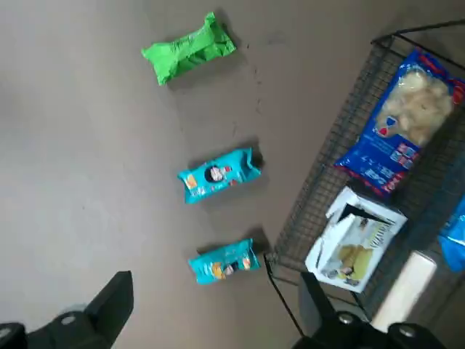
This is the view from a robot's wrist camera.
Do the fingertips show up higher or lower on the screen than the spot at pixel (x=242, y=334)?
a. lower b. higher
b. higher

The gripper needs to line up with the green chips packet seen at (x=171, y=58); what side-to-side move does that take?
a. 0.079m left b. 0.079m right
a. 0.079m left

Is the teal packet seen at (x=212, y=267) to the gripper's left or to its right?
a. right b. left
b. left

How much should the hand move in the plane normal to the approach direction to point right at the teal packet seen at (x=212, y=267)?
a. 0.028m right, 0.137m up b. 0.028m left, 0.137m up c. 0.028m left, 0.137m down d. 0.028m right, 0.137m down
c. 0.028m left, 0.137m down

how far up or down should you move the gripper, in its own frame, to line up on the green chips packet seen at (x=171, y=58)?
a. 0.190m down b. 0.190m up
b. 0.190m up

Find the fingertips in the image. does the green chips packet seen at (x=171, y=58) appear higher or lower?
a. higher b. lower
a. higher

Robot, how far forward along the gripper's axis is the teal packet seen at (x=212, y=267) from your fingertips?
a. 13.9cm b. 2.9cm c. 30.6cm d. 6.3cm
c. 30.6cm

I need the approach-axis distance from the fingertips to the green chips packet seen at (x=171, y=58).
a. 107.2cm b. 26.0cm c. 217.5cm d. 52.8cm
b. 26.0cm

